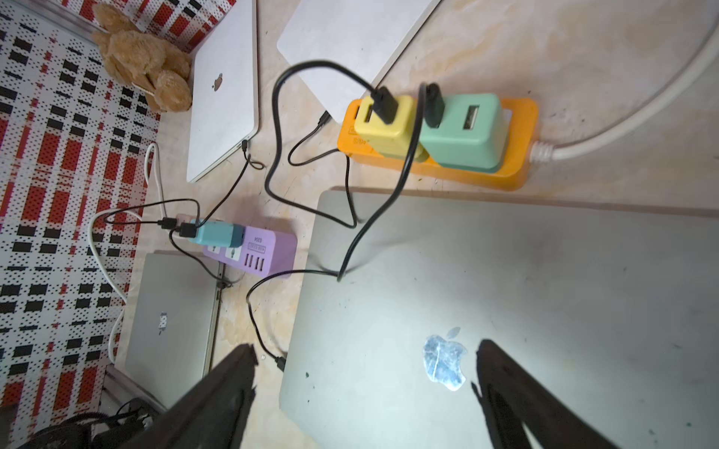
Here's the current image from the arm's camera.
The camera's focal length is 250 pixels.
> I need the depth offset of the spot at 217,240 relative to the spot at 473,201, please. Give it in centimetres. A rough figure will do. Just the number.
10
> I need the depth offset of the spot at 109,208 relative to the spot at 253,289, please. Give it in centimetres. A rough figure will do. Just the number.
32
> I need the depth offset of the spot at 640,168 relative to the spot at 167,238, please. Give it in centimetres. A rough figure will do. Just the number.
-37
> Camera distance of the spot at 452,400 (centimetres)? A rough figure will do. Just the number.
17
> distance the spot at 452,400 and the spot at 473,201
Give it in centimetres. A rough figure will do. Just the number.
13
